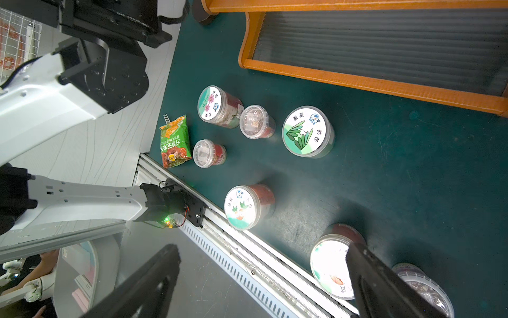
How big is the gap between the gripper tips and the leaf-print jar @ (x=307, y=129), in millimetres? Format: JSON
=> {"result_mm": 249}
